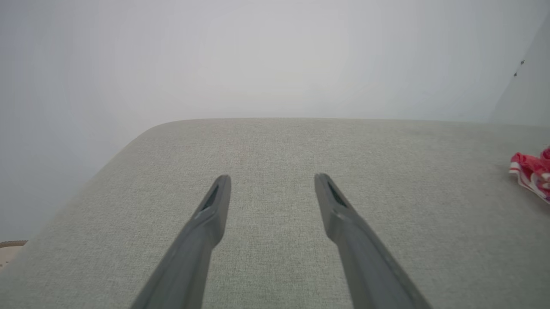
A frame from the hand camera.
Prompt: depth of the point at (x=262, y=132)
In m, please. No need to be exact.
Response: 0.43 m

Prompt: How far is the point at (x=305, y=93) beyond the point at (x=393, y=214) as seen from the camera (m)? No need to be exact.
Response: 0.41 m

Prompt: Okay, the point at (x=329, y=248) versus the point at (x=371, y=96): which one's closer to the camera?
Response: the point at (x=329, y=248)

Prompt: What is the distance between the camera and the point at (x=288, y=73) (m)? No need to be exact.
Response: 0.62 m

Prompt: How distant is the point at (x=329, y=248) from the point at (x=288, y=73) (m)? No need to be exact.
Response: 0.52 m

